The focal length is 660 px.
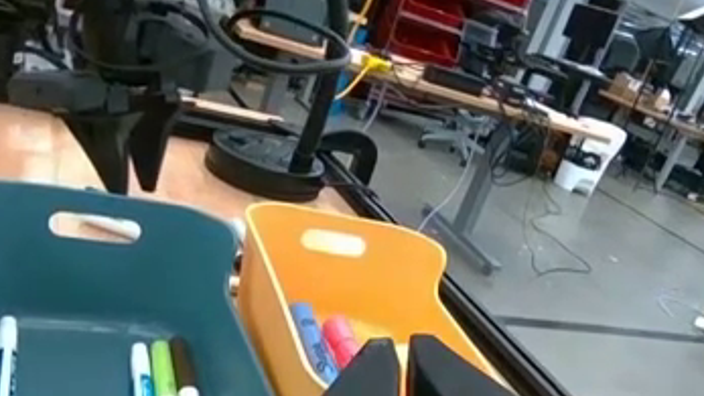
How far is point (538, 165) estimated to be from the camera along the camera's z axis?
4774 mm

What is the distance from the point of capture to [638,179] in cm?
562.7

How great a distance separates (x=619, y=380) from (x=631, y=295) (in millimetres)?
1011

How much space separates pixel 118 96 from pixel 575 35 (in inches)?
197.41

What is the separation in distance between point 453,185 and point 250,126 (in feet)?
11.28

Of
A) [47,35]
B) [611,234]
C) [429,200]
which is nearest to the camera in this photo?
[47,35]

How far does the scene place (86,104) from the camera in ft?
1.37

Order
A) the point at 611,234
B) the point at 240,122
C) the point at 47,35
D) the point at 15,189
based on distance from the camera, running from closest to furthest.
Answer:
the point at 15,189, the point at 47,35, the point at 240,122, the point at 611,234

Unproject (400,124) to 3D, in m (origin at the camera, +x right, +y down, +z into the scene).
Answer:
(0.379, -0.567, 5.264)

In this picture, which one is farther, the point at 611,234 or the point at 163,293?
the point at 611,234

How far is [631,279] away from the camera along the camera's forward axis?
12.312 ft

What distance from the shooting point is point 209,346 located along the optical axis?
35.6cm

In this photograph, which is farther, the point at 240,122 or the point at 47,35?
the point at 240,122

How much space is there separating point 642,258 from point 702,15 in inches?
79.46

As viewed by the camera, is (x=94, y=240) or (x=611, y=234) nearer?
(x=94, y=240)

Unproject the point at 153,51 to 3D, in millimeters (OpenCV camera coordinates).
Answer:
(-136, -99, 452)

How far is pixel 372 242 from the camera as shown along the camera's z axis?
447 millimetres

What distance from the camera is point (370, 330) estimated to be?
0.45 m

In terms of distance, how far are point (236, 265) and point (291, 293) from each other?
0.05 meters

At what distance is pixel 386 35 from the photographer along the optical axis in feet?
11.67

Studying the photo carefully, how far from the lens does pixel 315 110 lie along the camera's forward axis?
0.66m

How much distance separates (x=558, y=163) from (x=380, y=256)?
479.7 centimetres

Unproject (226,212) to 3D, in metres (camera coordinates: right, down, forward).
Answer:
(-0.114, 0.014, 0.590)
